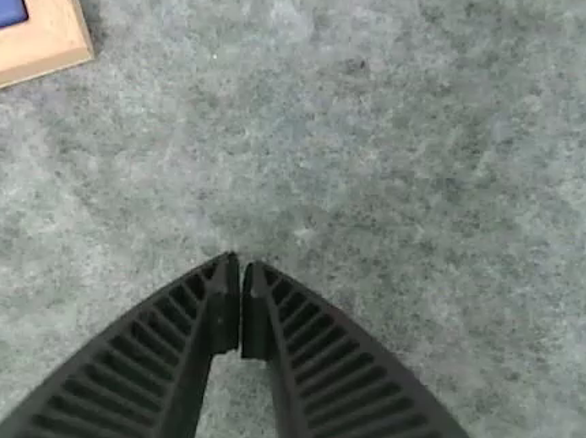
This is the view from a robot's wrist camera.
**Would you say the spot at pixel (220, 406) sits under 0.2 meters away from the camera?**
yes

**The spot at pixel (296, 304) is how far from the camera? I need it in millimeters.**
Depth: 118 millimeters.

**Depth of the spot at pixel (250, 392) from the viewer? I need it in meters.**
It's 0.139 meters away.

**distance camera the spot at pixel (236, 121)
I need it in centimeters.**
The depth is 14.1 centimeters.

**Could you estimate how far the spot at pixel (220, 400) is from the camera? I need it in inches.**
Approximately 5.4 inches.

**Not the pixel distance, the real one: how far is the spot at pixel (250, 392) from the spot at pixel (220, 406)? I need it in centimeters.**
About 0.7 centimeters apart.

